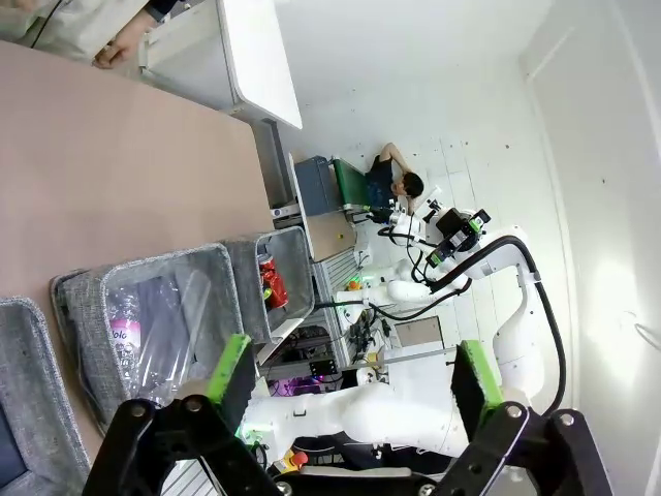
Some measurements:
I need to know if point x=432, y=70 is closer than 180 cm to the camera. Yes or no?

no

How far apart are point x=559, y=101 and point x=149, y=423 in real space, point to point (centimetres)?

roughly 357.7 cm

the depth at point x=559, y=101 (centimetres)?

roughly 266.9 cm

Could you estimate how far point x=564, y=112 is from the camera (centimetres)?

roughly 263.8 cm

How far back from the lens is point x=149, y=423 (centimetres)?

roughly 8.9 cm

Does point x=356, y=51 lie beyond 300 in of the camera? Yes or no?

no

